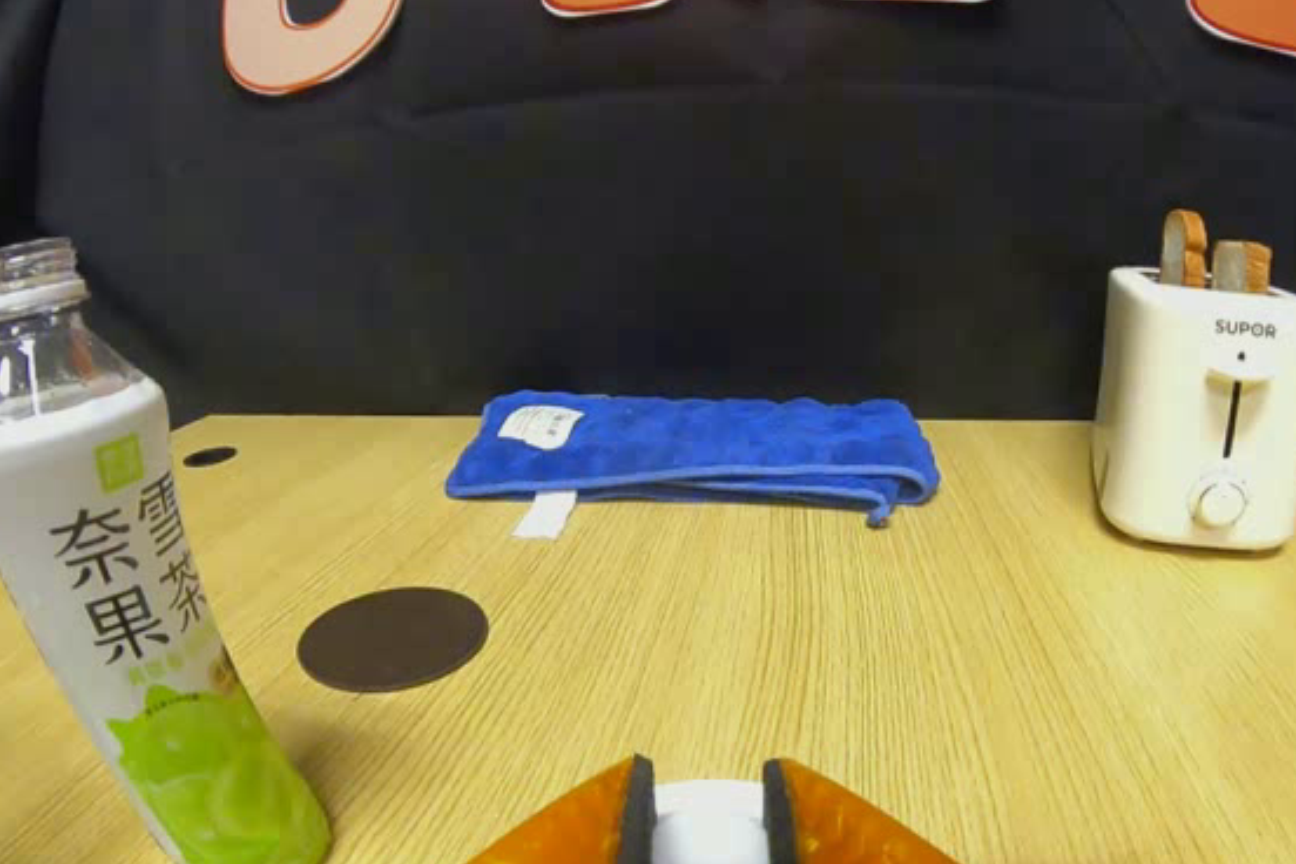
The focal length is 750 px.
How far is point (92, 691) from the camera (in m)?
0.12
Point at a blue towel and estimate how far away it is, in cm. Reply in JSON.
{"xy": [635, 449], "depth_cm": 53.0}
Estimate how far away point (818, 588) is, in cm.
36.2
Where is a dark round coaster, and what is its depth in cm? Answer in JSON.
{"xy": [395, 637], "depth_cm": 31.9}
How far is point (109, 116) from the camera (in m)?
0.57
